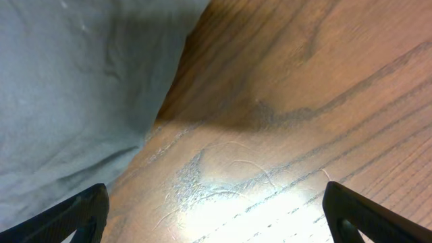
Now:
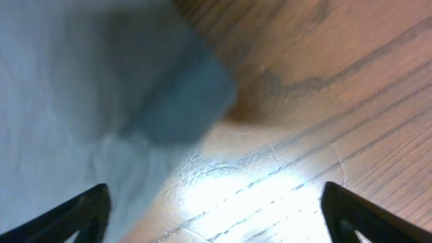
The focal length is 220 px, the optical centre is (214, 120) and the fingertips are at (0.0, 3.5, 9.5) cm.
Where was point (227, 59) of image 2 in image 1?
[224, 92]
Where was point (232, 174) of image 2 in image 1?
[230, 199]
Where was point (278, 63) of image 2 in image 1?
[271, 96]
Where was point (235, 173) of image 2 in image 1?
[234, 198]
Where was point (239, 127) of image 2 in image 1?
[236, 154]
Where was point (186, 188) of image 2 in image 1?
[187, 213]
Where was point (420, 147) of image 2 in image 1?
[406, 171]
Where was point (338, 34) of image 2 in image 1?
[324, 70]
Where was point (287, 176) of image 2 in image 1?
[283, 200]
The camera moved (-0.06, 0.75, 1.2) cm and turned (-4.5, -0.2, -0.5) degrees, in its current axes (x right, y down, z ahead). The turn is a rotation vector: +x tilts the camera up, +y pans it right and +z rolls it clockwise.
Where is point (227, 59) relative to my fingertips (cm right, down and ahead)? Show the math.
Same point in image 1: (224, 92)
Lens distortion: small
Corrected for the turn = (224, 92) rotated by (4.5, 0.2, 0.5) degrees = (225, 74)
Shift in y = 74 − 59 = 15 px
Pixels from centre = 74 − 120 = -46 px
Depth = (focal length × move down − pixels from centre × move ahead) / shift = (220 × 0.75 − (-46) × 1.2) / 15 = (165 − (-55.2)) / 15 = 220.2 / 15 = 14.7 cm
Right of the camera = (x − centre x) × depth / focal length = (227 − 214) × 14.7 / 220 = 0.9 cm
Down from the camera = (y − centre y) × depth / focal length = (59 − 120) × 14.7 / 220 = -4.1 cm
From the fingertips = (right, down, depth) − fingertips = (0.9, -4.1, 14.7) − (0.0, 3.5, 9.5) = (0.9, -7.6, 5.2) cm
Would the fingertips close on that exact spot? no
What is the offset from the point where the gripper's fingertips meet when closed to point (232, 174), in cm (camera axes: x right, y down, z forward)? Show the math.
Same point in image 1: (230, 199)
Lens distortion: small
Corrected for the turn = (230, 199) rotated by (4.5, 0.2, 0.5) degrees = (230, 180)
Shift in y = 180 − 174 = 6 px, too small to triangulate
Depth ≈ 15.3 cm
Right of the camera = (x − centre x) × depth / focal length = (232 − 214) × 15.3 / 220 = 1.3 cm
Down from the camera = (y − centre y) × depth / focal length = (174 − 120) × 15.3 / 220 = 3.8 cm
From the fingertips = (right, down, depth) − fingertips = (1.3, 3.8, 15.3) − (0.0, 3.5, 9.5) = (1.3, 0.3, 5.8) cm
Would the fingertips close on that exact spot? no
